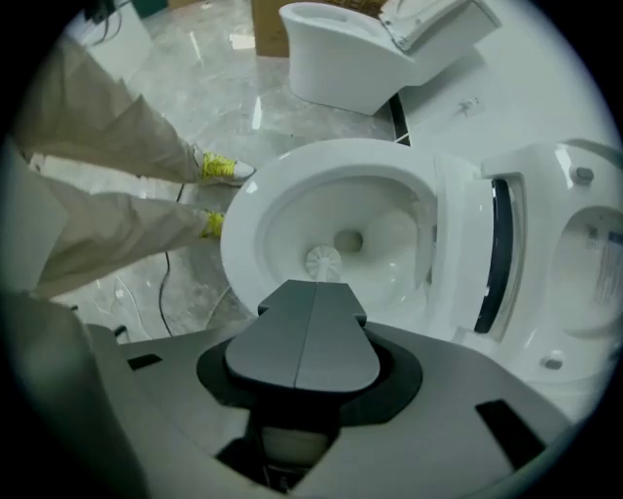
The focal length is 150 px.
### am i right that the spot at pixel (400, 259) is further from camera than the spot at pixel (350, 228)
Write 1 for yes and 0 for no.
0

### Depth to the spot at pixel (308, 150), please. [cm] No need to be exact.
19

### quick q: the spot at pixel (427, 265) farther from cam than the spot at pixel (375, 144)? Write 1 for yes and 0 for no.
1

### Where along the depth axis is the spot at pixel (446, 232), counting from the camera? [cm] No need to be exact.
23

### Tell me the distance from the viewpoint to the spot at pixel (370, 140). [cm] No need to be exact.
21

